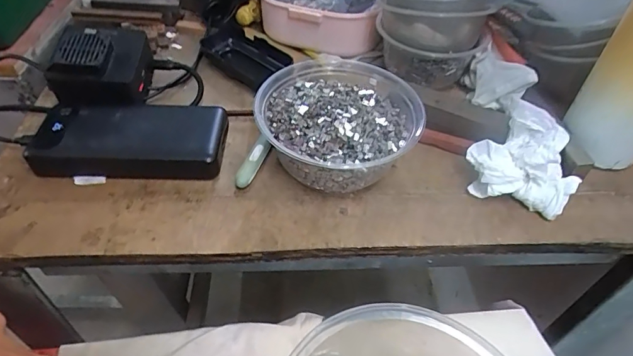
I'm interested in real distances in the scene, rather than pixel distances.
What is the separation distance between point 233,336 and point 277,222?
3.54 inches

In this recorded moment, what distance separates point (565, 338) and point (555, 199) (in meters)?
0.235

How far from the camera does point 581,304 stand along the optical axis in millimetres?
513

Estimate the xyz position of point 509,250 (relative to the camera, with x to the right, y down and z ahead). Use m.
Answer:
(0.153, 0.058, 0.342)

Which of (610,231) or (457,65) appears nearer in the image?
(610,231)

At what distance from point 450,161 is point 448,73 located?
105 millimetres

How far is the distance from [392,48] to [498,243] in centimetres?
22.0

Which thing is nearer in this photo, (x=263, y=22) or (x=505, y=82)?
(x=505, y=82)

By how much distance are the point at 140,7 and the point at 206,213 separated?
347 mm

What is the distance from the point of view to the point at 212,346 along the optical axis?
0.304 meters

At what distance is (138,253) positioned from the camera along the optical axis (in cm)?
31.9

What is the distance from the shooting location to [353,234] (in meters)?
0.338

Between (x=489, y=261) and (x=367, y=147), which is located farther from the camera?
(x=489, y=261)

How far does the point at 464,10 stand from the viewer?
1.281 ft

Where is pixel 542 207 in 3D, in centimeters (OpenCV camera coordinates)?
(18.4, 2.4, 35.2)

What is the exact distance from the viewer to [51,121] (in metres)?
0.374

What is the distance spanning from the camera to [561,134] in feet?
1.208

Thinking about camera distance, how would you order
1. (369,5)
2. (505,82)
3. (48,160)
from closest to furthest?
(48,160)
(505,82)
(369,5)

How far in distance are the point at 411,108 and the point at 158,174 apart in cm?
22.1

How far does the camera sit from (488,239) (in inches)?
13.22

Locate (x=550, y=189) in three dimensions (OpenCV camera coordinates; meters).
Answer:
(0.190, 0.009, 0.349)

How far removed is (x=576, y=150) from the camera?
1.233 feet

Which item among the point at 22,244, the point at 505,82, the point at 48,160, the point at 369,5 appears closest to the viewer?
the point at 22,244
